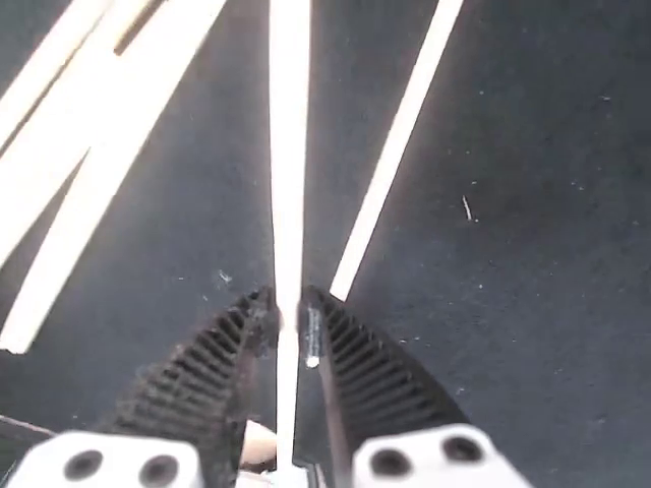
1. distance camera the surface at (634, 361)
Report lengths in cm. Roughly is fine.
~19 centimetres
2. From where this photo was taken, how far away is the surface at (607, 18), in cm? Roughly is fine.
~13 centimetres
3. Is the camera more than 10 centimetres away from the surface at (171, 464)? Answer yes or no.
no
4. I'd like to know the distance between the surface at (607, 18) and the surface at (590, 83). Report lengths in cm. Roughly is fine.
~2 centimetres
